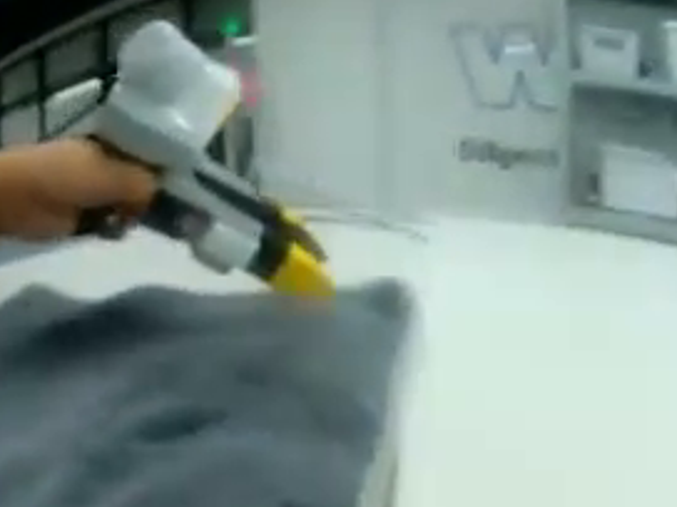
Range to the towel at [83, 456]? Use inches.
6.8 in
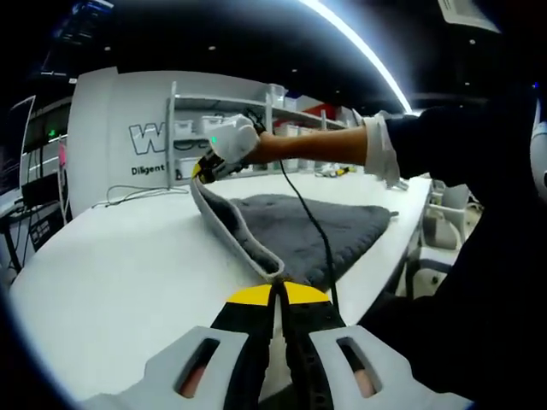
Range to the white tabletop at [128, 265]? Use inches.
7.1 in
